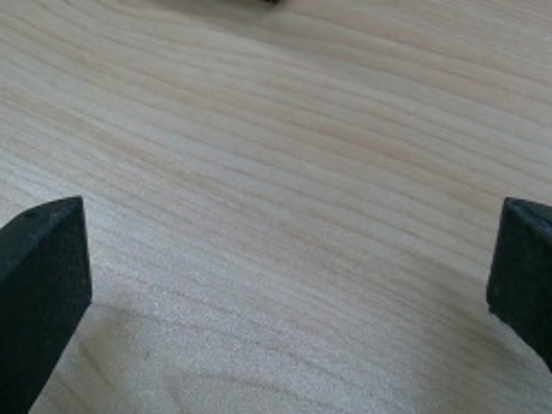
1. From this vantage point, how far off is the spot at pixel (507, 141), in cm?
Roughly 13.5 cm.
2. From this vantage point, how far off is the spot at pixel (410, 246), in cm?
Roughly 11.7 cm.
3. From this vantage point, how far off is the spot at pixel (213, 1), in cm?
Roughly 16.0 cm.
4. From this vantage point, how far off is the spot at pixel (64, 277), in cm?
Roughly 7.7 cm.
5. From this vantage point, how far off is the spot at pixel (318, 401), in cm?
Roughly 9.8 cm.
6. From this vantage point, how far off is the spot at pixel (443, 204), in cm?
Roughly 12.3 cm.
